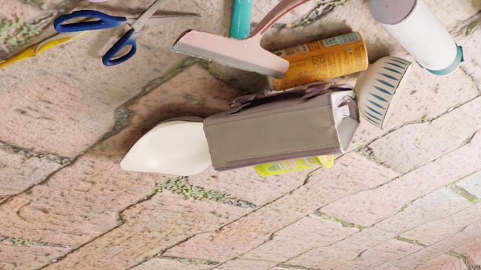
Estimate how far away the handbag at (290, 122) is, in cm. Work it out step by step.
Endpoints: (205, 136), (359, 115)
Physical span ≈ 22.9 cm
Span in pixels = √((359 - 205)² + (136 - 115)²) = 155 px
Focal length ≈ 580 px
Distance = focal length · physical span / span in pixels = 580 · 22.9 / 155 = 85.7 cm
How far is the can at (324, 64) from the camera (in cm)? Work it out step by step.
Endpoints: (267, 78), (368, 55)
Physical span ≈ 14.7 cm
Span in pixels = √((368 - 267)² + (78 - 55)²) = 104 px
Distance = focal length · physical span / span in pixels = 580 · 14.7 / 104 = 82.0 cm
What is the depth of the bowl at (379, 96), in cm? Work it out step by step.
Endpoints: (394, 56), (365, 120)
Physical span ≈ 11.2 cm
Span in pixels = √((394 - 365)² + (120 - 56)²) = 70 px
Distance = focal length · physical span / span in pixels = 580 · 11.2 / 70 = 92.8 cm
